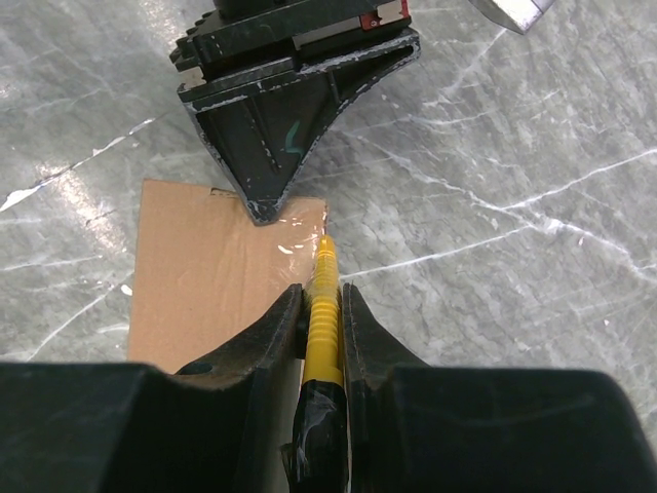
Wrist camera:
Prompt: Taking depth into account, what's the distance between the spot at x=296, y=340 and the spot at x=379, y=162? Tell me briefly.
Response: About 212 millimeters, straight-line.

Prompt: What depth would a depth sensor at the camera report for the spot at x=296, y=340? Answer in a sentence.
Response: I'd say 113 millimeters.

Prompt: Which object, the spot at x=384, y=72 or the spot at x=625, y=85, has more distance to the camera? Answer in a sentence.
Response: It's the spot at x=625, y=85.

